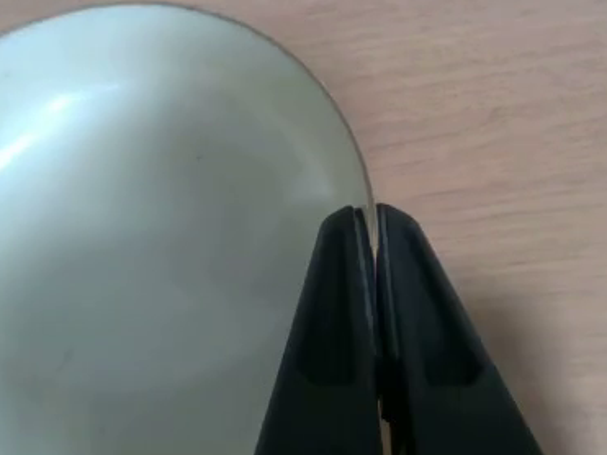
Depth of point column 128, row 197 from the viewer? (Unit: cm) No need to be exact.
17 cm
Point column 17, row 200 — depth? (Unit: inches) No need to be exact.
7 in
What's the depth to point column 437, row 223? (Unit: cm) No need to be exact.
16 cm
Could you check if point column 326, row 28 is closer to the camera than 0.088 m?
no
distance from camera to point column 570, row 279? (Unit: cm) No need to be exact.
14 cm
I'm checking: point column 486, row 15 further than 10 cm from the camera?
yes
